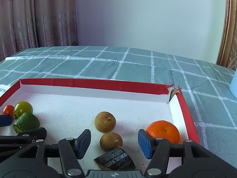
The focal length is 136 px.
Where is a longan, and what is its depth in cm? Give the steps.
Location: (111, 141)
Opposite edges: (99, 145), (121, 137)
Apparent span = sqrt((121 - 99)^2 + (145 - 137)^2) = 23 px
True span: about 2.7 cm
Distance = focal length * true span / apparent span = 136 * 2.7 / 23 = 16.0 cm
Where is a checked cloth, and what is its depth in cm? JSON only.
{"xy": [116, 64], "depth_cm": 38.2}
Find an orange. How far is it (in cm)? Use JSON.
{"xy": [163, 131], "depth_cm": 14.8}
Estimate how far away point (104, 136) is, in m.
0.157
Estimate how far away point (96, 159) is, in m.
0.122
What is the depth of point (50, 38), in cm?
95.0
